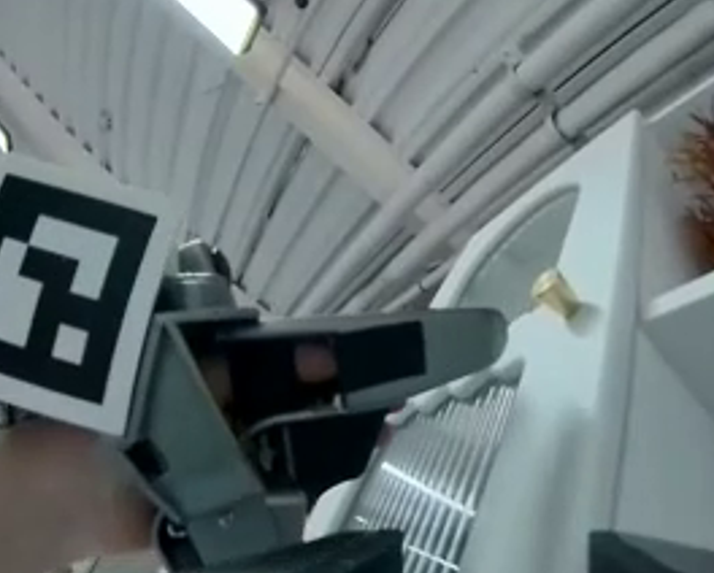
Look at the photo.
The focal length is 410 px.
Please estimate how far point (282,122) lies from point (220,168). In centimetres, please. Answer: about 68.1 cm
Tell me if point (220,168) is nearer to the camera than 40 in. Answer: no
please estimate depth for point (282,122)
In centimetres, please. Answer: about 203.8 cm
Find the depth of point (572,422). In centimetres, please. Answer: about 14.0 cm
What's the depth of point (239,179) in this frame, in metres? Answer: about 2.502 m
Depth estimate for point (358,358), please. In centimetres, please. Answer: about 13.6 cm
